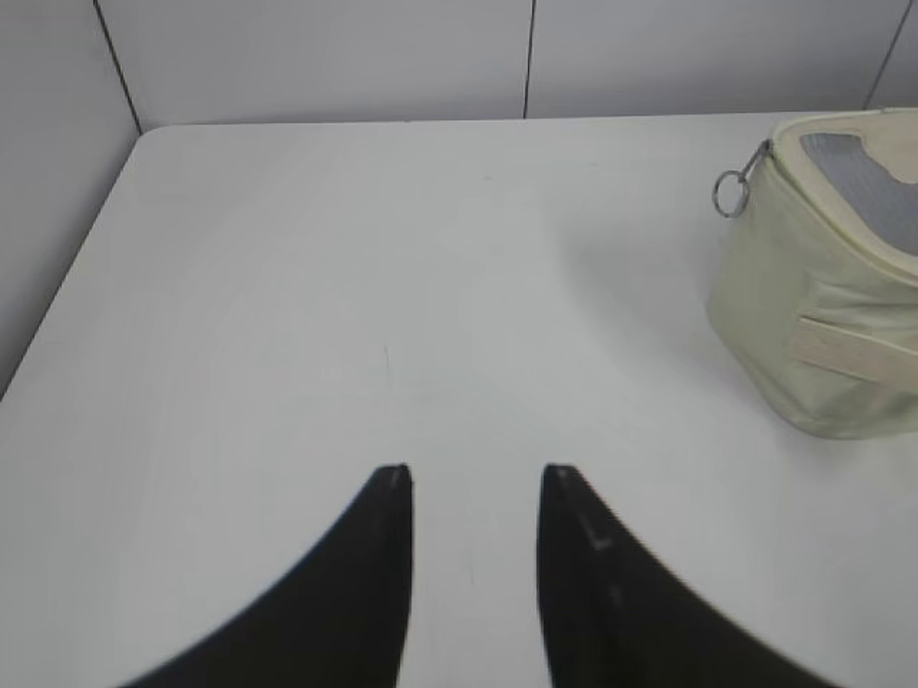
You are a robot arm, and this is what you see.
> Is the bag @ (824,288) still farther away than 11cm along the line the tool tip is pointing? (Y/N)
Y.
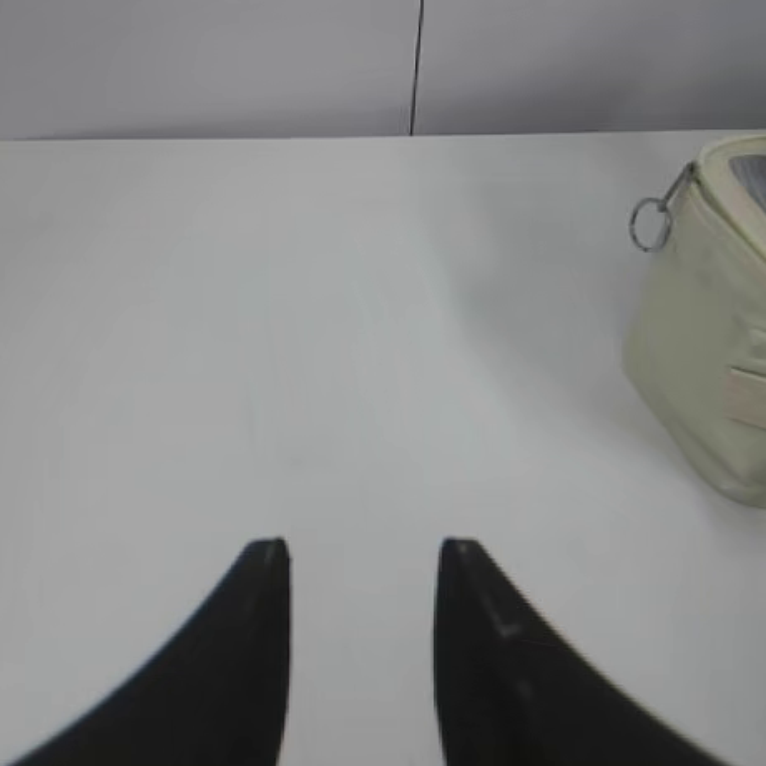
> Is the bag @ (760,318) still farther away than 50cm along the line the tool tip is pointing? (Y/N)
N.
